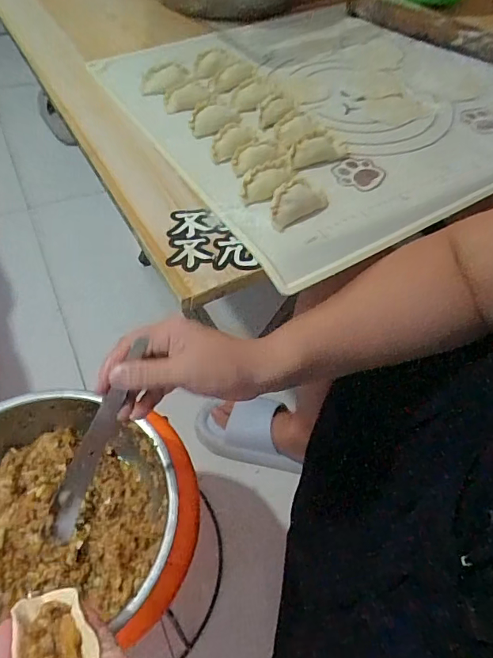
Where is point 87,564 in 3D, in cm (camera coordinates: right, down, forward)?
(-14.7, 21.8, 43.1)

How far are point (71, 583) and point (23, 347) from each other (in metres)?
0.65

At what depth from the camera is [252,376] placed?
0.36 m

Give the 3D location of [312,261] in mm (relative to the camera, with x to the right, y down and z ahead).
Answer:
(54, -55, 384)

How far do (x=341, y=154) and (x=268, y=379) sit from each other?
0.24 meters

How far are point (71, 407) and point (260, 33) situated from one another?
52.8cm

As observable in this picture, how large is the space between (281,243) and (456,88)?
34.6 centimetres

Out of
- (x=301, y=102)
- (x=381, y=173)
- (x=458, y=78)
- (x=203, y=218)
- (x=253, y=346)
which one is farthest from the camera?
(x=458, y=78)

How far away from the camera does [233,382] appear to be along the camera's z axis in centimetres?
35.6

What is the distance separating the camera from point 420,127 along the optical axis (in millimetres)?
507

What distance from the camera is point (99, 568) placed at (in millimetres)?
429

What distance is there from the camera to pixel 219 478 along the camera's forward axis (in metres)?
0.81

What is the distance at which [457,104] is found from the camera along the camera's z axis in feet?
1.75

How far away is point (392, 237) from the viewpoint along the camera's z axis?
412mm

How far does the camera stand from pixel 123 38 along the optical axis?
703mm

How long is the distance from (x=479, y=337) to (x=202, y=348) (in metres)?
0.24

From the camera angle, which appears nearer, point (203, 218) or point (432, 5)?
point (203, 218)

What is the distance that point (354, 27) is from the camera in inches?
25.26

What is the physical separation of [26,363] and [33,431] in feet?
1.73

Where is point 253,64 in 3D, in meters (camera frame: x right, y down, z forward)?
(0.008, -0.314, 0.559)

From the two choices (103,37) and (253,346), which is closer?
(253,346)

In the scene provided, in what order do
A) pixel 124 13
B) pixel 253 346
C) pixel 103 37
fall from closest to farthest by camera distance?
pixel 253 346
pixel 124 13
pixel 103 37
